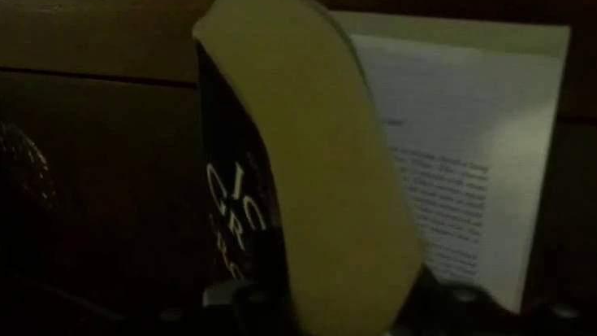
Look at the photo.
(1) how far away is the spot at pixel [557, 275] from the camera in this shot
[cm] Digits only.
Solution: 26.0
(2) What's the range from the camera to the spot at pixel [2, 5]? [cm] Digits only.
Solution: 38.0
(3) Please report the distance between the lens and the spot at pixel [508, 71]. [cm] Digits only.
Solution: 21.3
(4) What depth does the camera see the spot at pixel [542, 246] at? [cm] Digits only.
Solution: 25.8
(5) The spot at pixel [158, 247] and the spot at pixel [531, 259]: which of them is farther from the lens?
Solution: spot at pixel [158, 247]
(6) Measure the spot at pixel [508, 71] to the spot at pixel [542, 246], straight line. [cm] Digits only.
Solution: 8.4
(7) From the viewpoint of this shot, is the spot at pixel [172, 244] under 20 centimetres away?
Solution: No.
